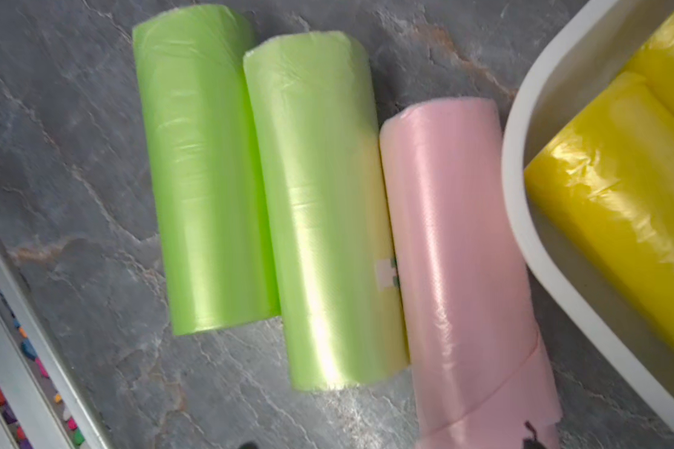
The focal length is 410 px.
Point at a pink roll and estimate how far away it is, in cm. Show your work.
Position in the image: (482, 373)
Opposite edges: (403, 307), (529, 292)
Size in the image = √((529 - 403)² + (307 - 292)²) = 127 px
Actual size ≈ 4.4 cm
Depth = focal length × actual size / size in the image = 410 × 4.4 / 127 = 14.2 cm
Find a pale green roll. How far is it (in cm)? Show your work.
Position in the image: (308, 77)
Opposite edges: (302, 34), (354, 384)
Size in the image = √((354 - 302)² + (384 - 34)²) = 354 px
Actual size ≈ 12.3 cm
Depth = focal length × actual size / size in the image = 410 × 12.3 / 354 = 14.2 cm
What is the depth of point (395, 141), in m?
0.145
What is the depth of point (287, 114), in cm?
15.2
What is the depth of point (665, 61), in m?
0.133
